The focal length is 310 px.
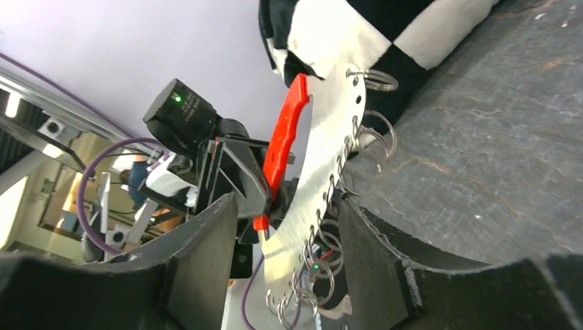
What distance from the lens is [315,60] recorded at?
54.4 centimetres

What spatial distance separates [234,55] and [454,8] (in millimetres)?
439

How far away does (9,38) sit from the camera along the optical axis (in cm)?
63.8

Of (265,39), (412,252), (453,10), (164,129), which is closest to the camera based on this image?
(412,252)

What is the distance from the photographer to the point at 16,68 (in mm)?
672

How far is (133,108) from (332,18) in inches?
20.76

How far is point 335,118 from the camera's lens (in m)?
0.15

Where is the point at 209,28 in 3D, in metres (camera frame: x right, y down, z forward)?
(-0.174, -0.291, 0.653)

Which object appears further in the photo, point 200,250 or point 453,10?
point 453,10

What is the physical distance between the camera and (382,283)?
7.9cm

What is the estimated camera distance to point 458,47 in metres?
0.52

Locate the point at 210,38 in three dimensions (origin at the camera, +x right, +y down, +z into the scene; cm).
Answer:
(-17.5, -27.4, 66.4)

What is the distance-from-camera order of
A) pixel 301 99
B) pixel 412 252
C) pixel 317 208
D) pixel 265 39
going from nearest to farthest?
1. pixel 412 252
2. pixel 317 208
3. pixel 301 99
4. pixel 265 39

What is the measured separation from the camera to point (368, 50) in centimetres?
47.6

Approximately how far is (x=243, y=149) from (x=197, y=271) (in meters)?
0.17

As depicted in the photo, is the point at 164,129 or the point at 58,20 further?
the point at 58,20

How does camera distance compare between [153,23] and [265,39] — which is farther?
[153,23]

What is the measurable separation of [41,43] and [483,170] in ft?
2.79

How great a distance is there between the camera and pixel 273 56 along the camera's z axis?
59.6 cm

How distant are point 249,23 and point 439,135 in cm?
44.5

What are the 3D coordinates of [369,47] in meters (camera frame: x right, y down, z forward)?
(0.120, -0.181, 0.474)

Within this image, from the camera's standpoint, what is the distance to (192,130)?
1.054 feet

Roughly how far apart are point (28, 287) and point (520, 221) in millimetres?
374
